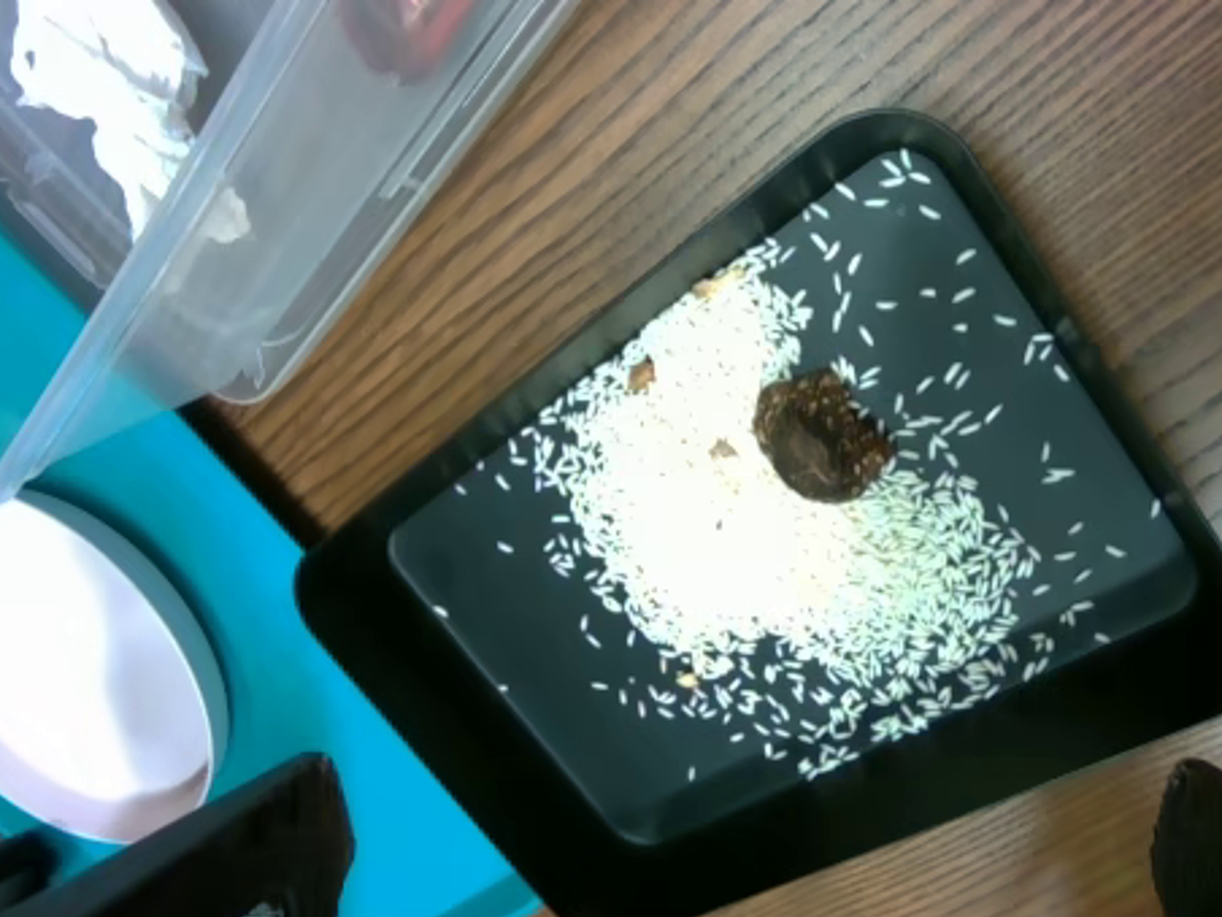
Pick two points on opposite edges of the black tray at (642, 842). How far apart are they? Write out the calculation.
Actual span ≈ 19.6 cm
Edge pixels: (596, 321), (920, 827)
Span in pixels = √((920 − 596)² + (827 − 321)²) = 601 px
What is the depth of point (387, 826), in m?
0.40
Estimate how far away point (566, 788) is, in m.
0.36
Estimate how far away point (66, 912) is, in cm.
6.1
